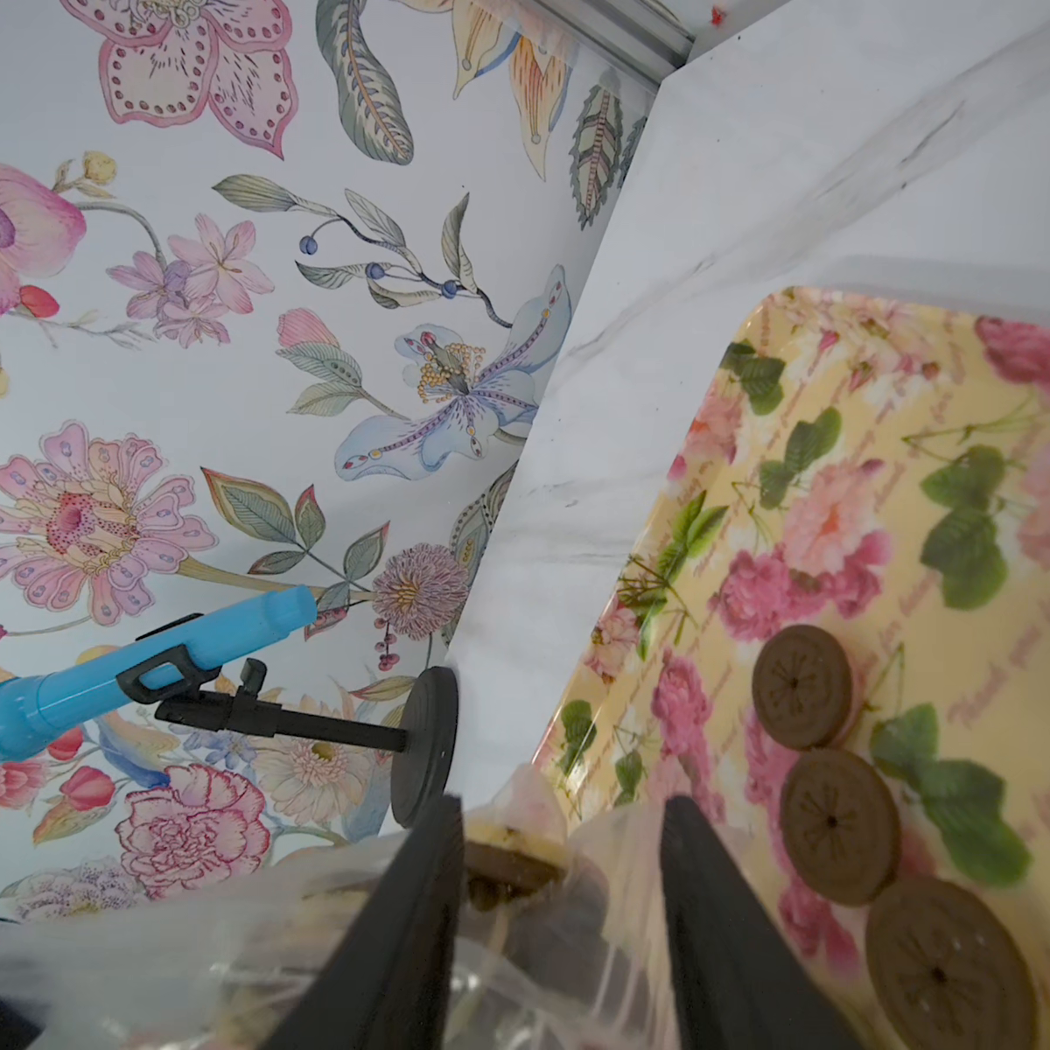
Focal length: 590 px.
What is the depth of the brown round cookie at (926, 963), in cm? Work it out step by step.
True size ≈ 2.8 cm
Edges: (867, 963), (1025, 963)
Size in the image = 1025 − 867 = 158 px
Depth = focal length × true size / size in the image = 590 × 2.8 / 158 = 10.5 cm
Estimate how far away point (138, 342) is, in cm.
41.8
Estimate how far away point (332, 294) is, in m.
0.44
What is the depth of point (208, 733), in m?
0.53
